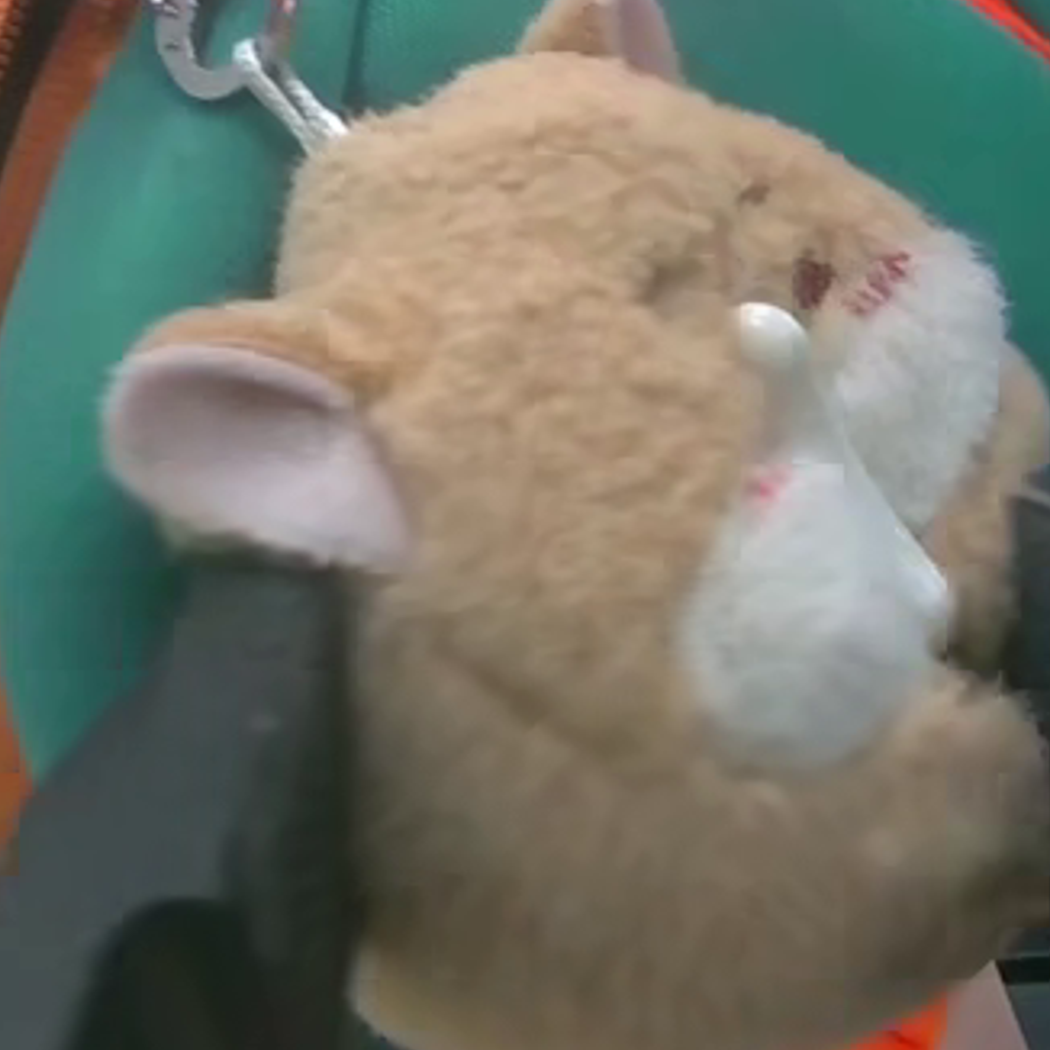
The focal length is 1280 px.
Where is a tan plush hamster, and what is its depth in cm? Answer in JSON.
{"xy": [613, 578], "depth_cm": 7.5}
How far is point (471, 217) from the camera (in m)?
0.086
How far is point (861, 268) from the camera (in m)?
0.090
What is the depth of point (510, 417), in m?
0.078
